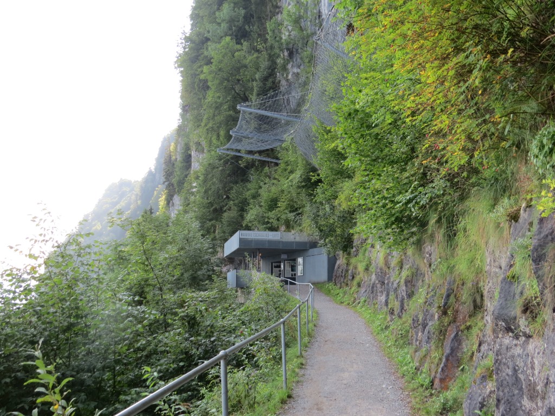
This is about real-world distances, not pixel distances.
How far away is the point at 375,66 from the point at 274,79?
3213cm

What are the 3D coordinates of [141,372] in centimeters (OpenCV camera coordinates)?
(-243, 295, 732)

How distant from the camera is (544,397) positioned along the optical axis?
3.12 metres

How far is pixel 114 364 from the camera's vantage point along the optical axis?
6824mm

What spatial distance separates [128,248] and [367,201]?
396 inches

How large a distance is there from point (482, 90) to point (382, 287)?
31.8ft

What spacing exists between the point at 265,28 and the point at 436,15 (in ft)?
144

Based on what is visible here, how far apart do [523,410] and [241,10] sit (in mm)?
47771

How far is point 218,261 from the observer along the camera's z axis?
22562 mm

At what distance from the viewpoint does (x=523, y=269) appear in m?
3.73

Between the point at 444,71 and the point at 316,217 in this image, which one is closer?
the point at 444,71

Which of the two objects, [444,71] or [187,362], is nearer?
[444,71]

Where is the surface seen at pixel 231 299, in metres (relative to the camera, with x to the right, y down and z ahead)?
(-1.48, 2.93, 13.07)

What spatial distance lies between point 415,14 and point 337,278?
66.2ft

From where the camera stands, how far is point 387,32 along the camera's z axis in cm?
429

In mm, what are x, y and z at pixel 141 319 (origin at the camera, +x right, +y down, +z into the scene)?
(-2724, 2235, 8219)

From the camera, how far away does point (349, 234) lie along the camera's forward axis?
22.7m

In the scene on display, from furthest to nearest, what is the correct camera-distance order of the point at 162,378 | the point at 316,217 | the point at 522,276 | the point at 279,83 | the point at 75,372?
the point at 279,83 > the point at 316,217 > the point at 162,378 > the point at 75,372 > the point at 522,276

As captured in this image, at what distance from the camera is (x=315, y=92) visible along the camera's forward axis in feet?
58.2

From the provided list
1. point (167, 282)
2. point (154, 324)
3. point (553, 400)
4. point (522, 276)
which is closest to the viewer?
point (553, 400)

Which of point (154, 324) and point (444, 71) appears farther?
point (154, 324)

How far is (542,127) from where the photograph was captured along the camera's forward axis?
149 inches

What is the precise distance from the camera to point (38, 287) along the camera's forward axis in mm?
6453
